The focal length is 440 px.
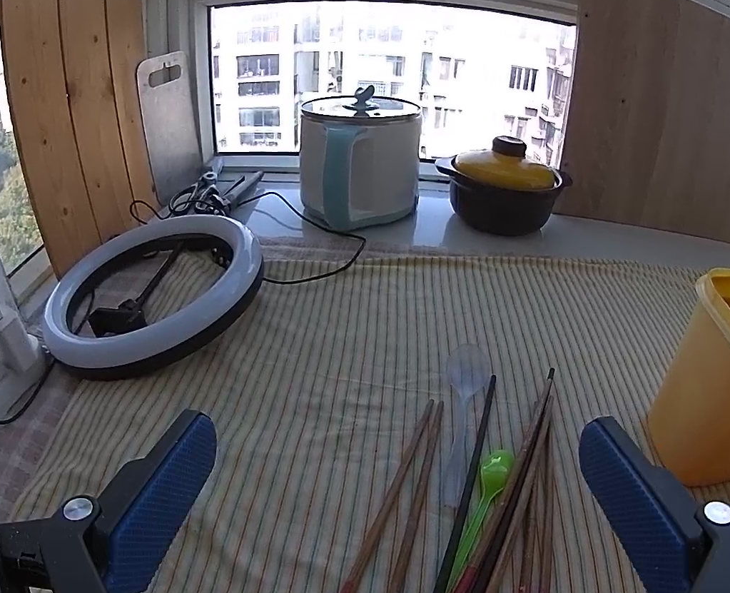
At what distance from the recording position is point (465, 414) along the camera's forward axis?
32.6 cm

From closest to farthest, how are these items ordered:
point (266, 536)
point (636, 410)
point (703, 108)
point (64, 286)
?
1. point (266, 536)
2. point (636, 410)
3. point (64, 286)
4. point (703, 108)

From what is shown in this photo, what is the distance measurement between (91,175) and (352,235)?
1.143 feet

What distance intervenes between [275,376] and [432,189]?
468mm

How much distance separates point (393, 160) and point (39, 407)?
1.583ft

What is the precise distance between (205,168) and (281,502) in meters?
0.65

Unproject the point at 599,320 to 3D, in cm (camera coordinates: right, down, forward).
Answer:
(25.1, 2.6, 42.5)

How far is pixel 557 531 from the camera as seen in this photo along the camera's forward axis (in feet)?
0.79

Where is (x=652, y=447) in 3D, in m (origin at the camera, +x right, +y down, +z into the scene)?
(0.232, 0.124, 0.287)

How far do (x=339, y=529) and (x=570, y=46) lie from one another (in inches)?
29.64

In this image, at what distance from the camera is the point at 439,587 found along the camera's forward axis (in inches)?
8.25

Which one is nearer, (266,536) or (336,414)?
(266,536)

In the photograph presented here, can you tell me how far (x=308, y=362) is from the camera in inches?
14.62

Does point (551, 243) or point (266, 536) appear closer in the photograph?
point (266, 536)

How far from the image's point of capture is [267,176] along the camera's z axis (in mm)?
733

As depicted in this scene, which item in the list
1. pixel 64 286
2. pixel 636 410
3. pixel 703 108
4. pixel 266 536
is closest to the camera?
pixel 266 536

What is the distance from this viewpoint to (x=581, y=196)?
0.64 m

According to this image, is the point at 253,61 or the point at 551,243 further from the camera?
the point at 253,61

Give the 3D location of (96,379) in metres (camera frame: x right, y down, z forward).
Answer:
(-0.233, 0.071, 0.325)

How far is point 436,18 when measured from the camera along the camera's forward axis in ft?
1.99

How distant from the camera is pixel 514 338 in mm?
401

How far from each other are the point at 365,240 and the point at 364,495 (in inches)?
13.21

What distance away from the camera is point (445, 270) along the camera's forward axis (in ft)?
1.62
